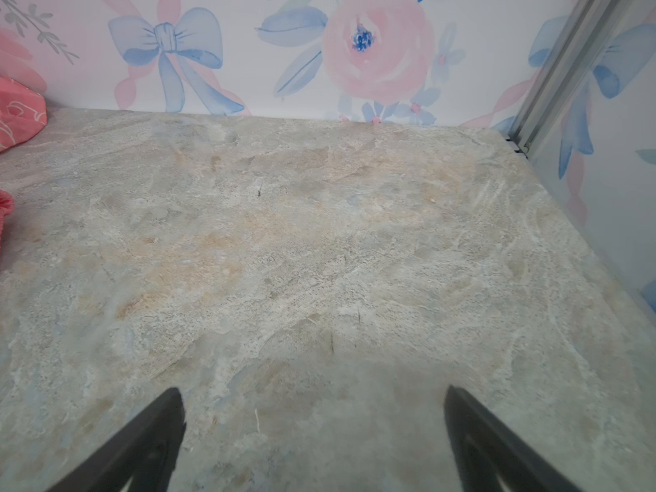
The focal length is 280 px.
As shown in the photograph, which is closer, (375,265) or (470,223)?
(375,265)

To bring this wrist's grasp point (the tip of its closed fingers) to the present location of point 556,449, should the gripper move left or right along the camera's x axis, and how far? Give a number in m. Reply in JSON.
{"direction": "right", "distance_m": 0.129}

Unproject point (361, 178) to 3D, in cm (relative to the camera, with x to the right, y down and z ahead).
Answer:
(3.5, -6.9, 30.4)

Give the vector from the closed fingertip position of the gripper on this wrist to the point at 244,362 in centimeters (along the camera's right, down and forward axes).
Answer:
(-4.7, 1.8, 7.7)

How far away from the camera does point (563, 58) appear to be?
35.2cm

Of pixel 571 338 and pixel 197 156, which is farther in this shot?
pixel 197 156

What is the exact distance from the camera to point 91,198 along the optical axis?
0.841ft

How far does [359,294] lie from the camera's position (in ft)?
0.69

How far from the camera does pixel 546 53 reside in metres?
0.37

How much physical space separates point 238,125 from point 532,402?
38.8 centimetres

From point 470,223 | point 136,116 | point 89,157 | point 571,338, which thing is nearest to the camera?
point 571,338

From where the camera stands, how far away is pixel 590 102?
1.131ft

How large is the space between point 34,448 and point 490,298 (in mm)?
293

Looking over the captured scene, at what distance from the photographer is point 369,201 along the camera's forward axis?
0.28 m

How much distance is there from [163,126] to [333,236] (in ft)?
0.91

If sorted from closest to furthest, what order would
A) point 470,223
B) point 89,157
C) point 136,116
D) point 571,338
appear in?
point 571,338 → point 470,223 → point 89,157 → point 136,116

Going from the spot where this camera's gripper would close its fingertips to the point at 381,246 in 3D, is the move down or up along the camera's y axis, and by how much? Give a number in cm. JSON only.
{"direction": "up", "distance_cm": 5.0}

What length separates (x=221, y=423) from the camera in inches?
5.90

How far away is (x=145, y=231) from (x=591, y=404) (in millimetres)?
339

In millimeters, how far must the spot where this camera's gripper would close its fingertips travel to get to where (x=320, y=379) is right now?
79

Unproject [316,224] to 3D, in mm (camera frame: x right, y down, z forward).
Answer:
(-12, -18, 254)

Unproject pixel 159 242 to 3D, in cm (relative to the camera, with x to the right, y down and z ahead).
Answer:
(-14.4, -0.3, 22.8)

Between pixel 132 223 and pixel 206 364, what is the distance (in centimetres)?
15.0

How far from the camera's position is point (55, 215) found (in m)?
0.24

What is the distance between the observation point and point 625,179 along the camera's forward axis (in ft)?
1.00

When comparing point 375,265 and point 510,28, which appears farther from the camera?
point 510,28

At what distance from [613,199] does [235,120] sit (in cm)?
45.4
